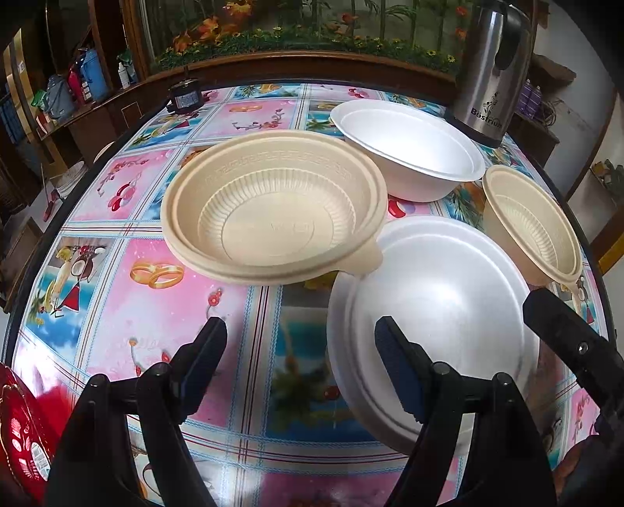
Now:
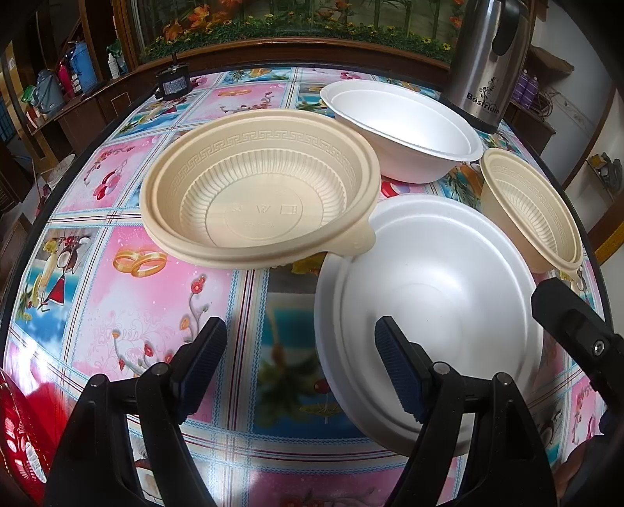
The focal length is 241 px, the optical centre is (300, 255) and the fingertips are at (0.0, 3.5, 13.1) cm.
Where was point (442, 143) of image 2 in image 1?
[446, 163]
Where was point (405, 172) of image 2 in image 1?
[411, 191]
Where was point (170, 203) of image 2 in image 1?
[188, 219]
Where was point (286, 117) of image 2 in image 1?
[299, 138]
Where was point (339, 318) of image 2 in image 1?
[349, 330]
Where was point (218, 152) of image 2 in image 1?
[233, 170]
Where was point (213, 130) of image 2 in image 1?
[229, 149]
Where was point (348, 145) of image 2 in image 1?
[358, 167]
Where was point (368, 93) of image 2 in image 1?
[376, 112]
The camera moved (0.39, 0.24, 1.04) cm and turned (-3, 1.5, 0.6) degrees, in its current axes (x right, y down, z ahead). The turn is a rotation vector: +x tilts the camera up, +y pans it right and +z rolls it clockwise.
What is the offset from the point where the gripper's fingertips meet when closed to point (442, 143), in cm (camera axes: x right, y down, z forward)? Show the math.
Same point in image 1: (446, 163)
Lens distortion: too large to triangulate
Estimated depth ≈ 19.1 cm
Right of the camera ≈ 14.3 cm
Down from the camera ≈ -11.2 cm
Offset = (right, down, depth) - fingertips = (14.3, -11.2, 19.1) - (0.0, 3.5, 13.1) = (14.3, -14.7, 6.0) cm
Would closing now pinch that exact spot? no
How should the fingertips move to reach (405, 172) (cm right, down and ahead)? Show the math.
Same point in image 1: (411, 191)
Lens distortion: too large to triangulate
Estimated depth ≈ 16.5 cm
Right of the camera ≈ 8.1 cm
Down from the camera ≈ -6.4 cm
Offset = (right, down, depth) - fingertips = (8.1, -6.4, 16.5) - (0.0, 3.5, 13.1) = (8.1, -9.9, 3.4) cm
Would closing now pinch that exact spot? no
